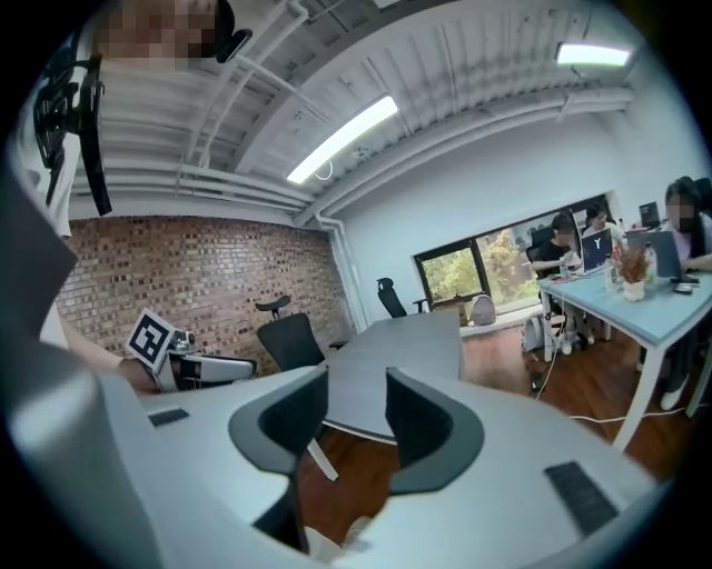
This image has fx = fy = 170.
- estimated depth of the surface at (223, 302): 146 cm
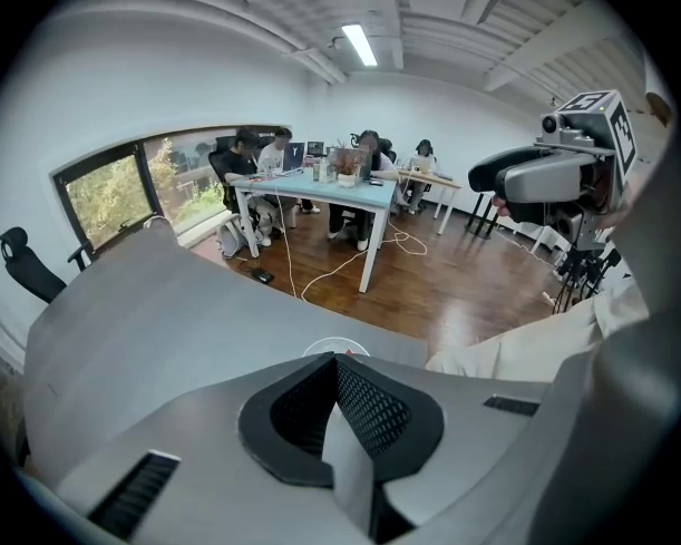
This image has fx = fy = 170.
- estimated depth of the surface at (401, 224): 249 cm
